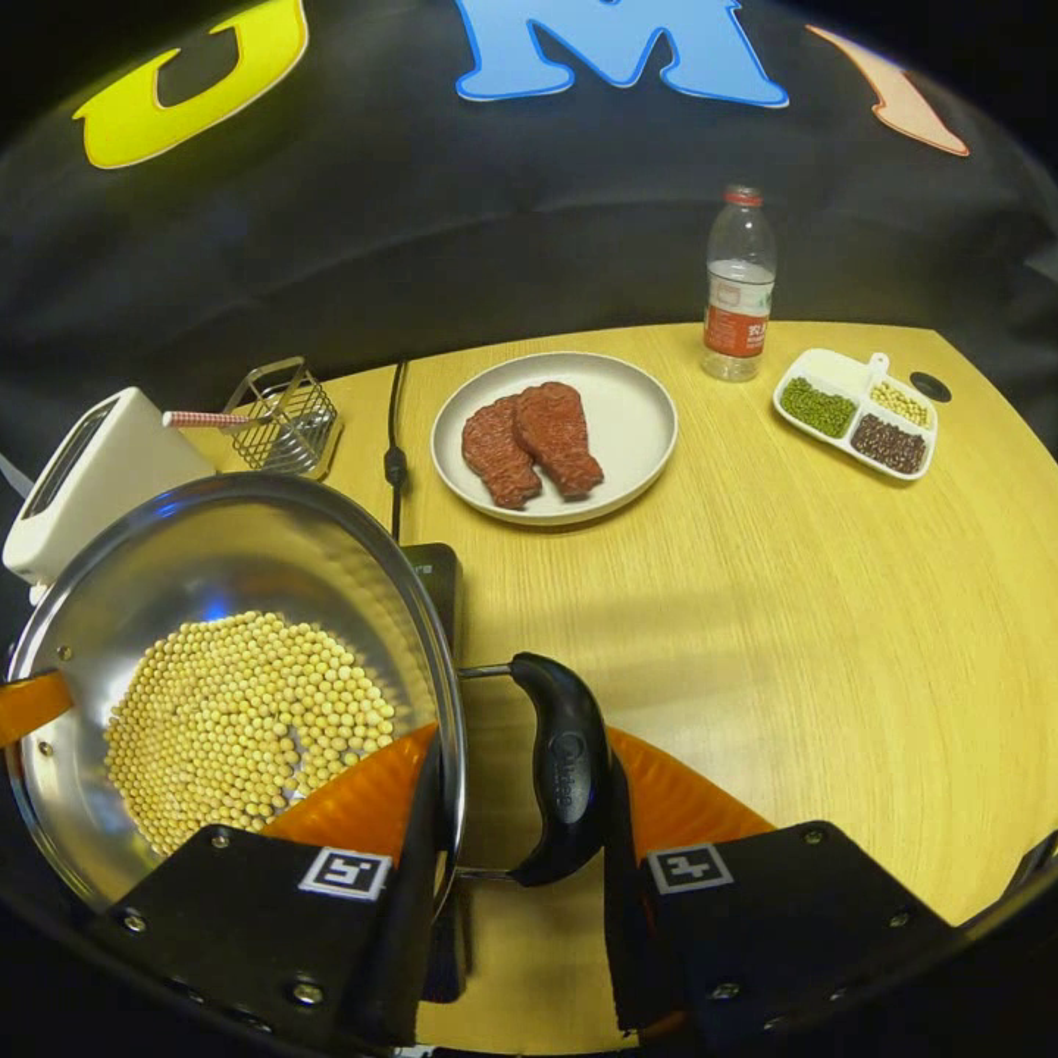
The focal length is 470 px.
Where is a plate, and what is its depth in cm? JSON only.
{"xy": [626, 398], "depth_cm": 41.1}
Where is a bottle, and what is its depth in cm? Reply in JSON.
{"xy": [744, 259], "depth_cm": 29.4}
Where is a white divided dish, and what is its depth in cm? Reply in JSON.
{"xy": [841, 376], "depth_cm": 36.5}
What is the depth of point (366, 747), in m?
0.175
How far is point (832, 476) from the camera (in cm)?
32.4
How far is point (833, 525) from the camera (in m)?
0.300
